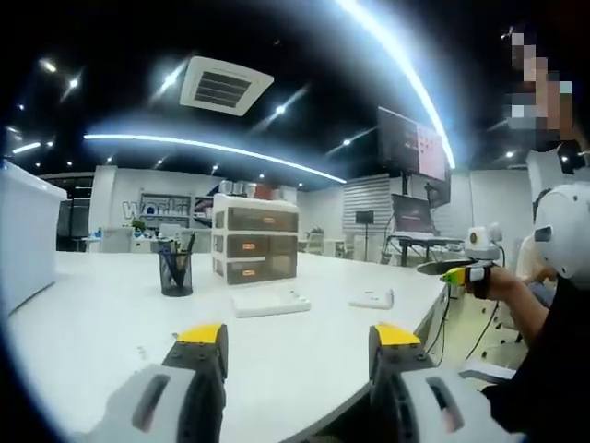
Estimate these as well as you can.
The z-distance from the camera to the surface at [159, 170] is 413.5 cm.
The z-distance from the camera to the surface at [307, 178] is 585.9 cm.
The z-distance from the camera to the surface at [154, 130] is 247.9 cm.
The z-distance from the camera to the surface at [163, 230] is 303.6 cm.
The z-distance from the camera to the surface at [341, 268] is 81.1 cm.
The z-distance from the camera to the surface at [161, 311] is 26.3 cm.
